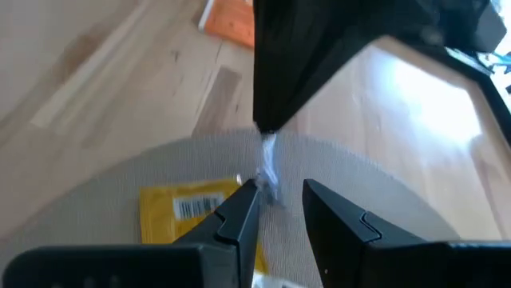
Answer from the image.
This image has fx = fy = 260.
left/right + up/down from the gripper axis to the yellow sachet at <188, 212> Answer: Left: 0.050 m and down: 0.031 m.
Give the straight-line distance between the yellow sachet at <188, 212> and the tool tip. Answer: 0.065 m.
